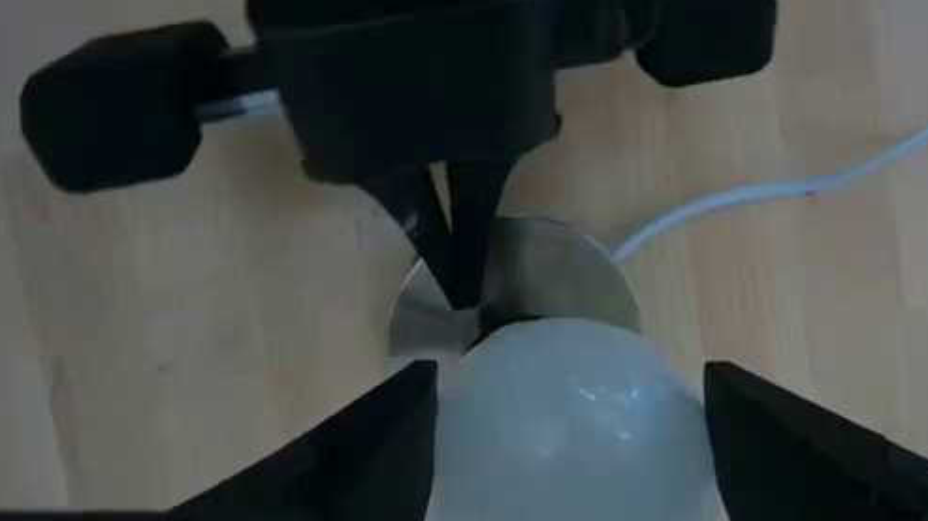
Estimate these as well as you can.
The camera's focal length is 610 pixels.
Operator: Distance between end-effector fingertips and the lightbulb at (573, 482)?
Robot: My estimate: 0.7 in.
